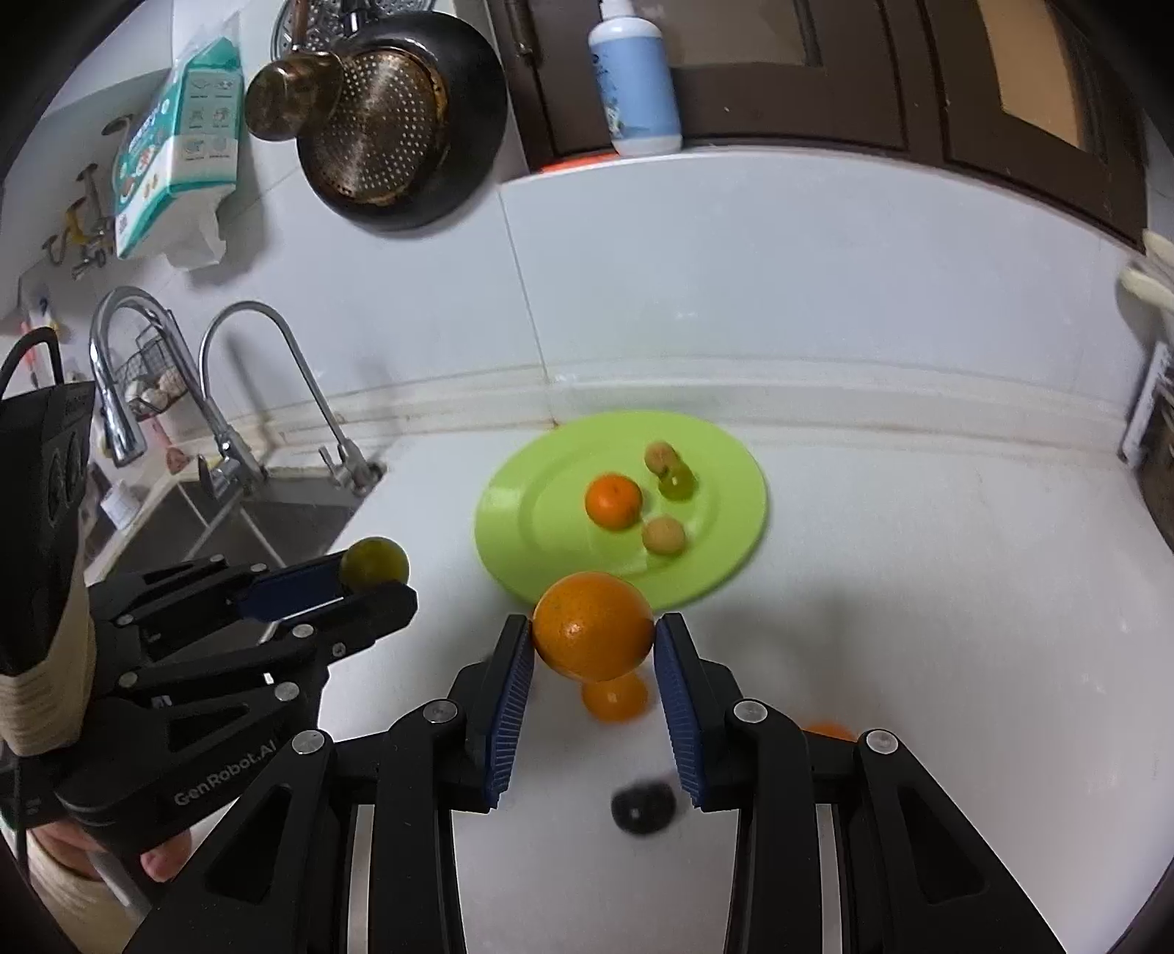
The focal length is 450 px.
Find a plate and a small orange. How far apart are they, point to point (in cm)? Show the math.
Plate: pixel (536, 534), depth ≈ 34.2 cm
Small orange: pixel (613, 501), depth ≈ 31.4 cm
Difference in the image plane ≈ 6.3 cm
Depth difference = 34.2 − 31.4 = 2.8 cm
Total distance = √(difference in the image plane² + depth difference²) = √(6.3² + 2.8²) = 6.9 cm
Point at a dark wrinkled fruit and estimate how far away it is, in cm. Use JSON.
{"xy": [642, 809], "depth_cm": 17.0}
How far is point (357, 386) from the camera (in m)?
0.51
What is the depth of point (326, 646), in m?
0.11
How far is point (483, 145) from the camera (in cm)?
27.1
